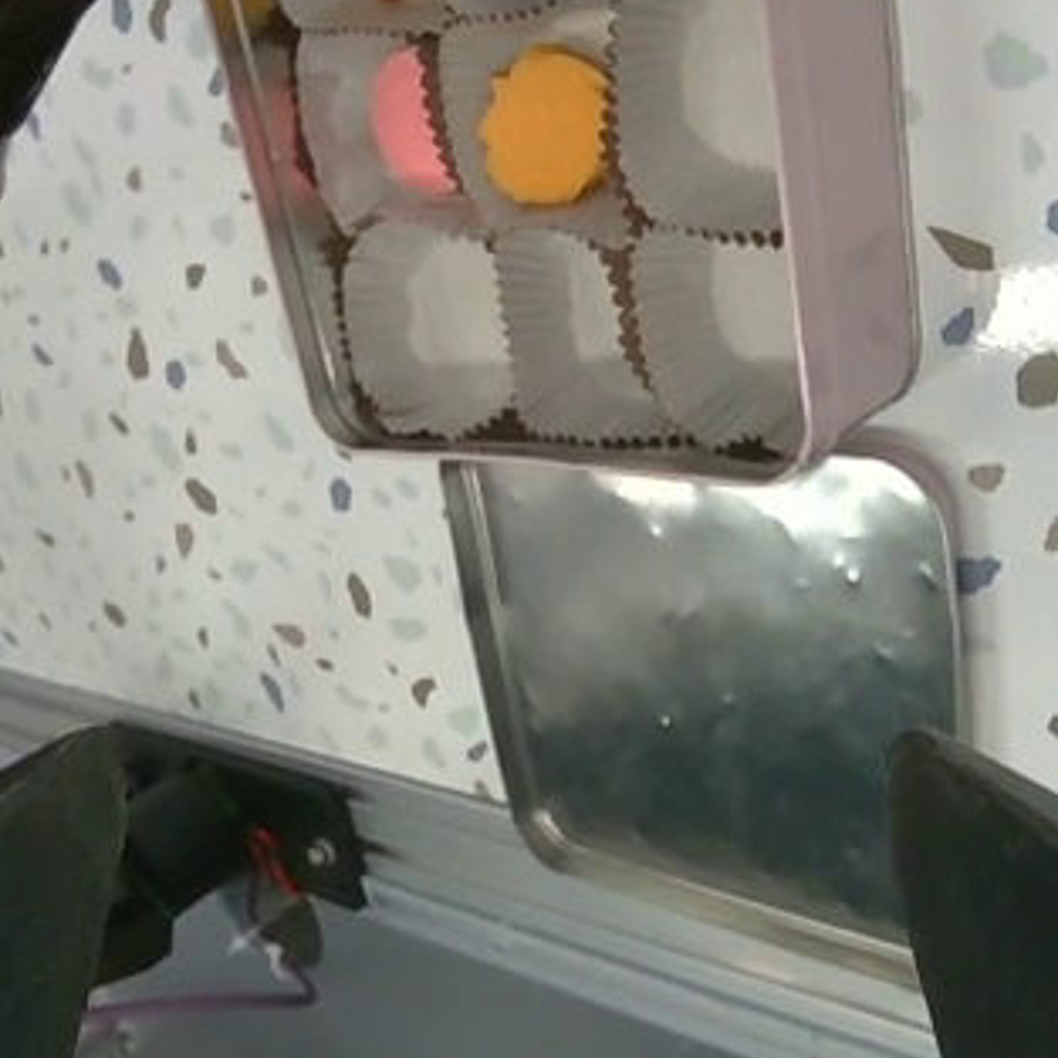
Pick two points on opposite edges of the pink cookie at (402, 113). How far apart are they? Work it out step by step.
True size ≈ 3.9 cm
Endpoints: (389, 63), (423, 194)
Apparent size = √((423 − 389)² + (194 − 63)²) = 135 px
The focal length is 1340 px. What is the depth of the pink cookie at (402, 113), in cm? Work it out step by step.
Depth = focal length × true size ÷ apparent size = 1340 × 3.9 ÷ 135 = 38.7 cm
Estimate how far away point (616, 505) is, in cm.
43.8
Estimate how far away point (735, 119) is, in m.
0.344
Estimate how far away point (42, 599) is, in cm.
75.1
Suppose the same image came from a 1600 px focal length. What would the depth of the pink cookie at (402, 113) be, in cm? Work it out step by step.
Depth = focal length × true size ÷ apparent size = 1600 × 3.9 ÷ 135 = 46.2 cm
